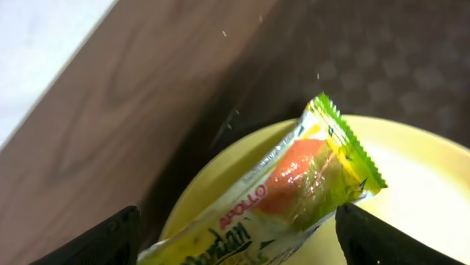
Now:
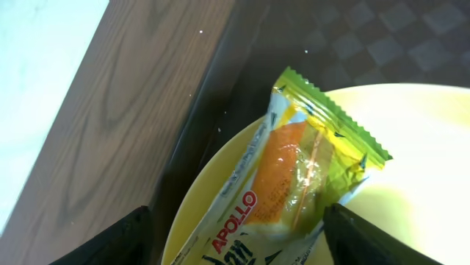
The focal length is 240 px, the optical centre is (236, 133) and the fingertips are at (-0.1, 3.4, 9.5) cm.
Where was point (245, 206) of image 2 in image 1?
[255, 196]
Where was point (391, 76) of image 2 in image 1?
[381, 113]
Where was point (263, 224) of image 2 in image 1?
[266, 214]
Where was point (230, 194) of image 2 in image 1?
[249, 182]
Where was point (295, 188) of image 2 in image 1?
[301, 192]
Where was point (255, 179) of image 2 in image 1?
[270, 175]
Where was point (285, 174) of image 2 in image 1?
[296, 178]
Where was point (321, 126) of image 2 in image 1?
[336, 147]
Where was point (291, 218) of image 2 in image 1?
[291, 215]
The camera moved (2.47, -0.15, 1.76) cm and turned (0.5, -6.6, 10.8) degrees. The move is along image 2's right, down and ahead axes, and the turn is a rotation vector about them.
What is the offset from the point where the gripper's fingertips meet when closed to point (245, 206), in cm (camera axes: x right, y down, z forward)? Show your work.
Match in image 1: (255, 196)
Lens distortion: small
Without the rotation = (255, 196) rotated by (-0.5, 6.6, -10.8) degrees = (295, 192)
Parallax in x = 295 − 245 = 50 px
Pixels from centre = 295 − 236 = 59 px
Depth = (focal length × move right − pixels from centre × move ahead) / parallax = (240 × 2.47 − 59 × 1.76) / 50 = (592.8 − 103.84) / 50 = 488.96 / 50 = 9.8 cm
Right of the camera = (x − centre x) × depth / focal length = (245 − 236) × 9.8 / 240 = 0.4 cm
Down from the camera = (y − centre y) × depth / focal length = (206 − 133) × 9.8 / 240 = 3.0 cm
From the fingertips = (right, down, depth) − fingertips = (0.4, 3.0, 9.8) − (-0.1, 3.4, 9.5) = (0.5, -0.4, 0.3) cm
Is that point where the fingertips would close? yes
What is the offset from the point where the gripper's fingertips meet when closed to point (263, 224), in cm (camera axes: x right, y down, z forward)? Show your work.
Match in image 1: (266, 214)
Lens distortion: small
Without the rotation = (266, 214) rotated by (-0.5, 6.6, -10.8) degrees = (310, 208)
Parallax in x = 310 − 263 = 47 px
Pixels from centre = 310 − 236 = 74 px
Depth = (focal length × move right − pixels from centre × move ahead) / parallax = (240 × 2.47 − 74 × 1.76) / 47 = (592.8 − 130.24) / 47 = 462.56 / 47 = 9.8 cm
Right of the camera = (x − centre x) × depth / focal length = (263 − 236) × 9.8 / 240 = 1.1 cm
Down from the camera = (y − centre y) × depth / focal length = (224 − 133) × 9.8 / 240 = 3.7 cm
From the fingertips = (right, down, depth) − fingertips = (1.1, 3.7, 9.8) − (-0.1, 3.4, 9.5) = (1.2, 0.3, 0.3) cm
Is that point where the fingertips would close? yes
